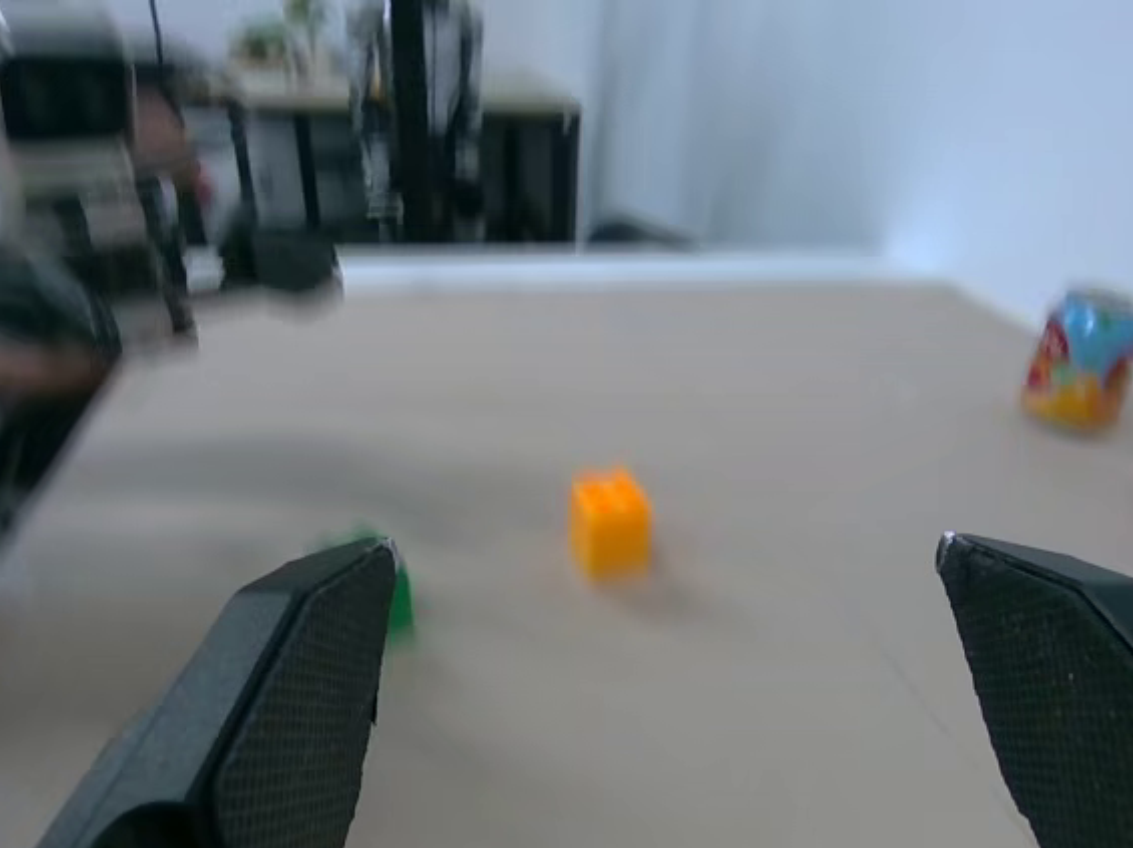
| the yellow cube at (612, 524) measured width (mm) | 38 |
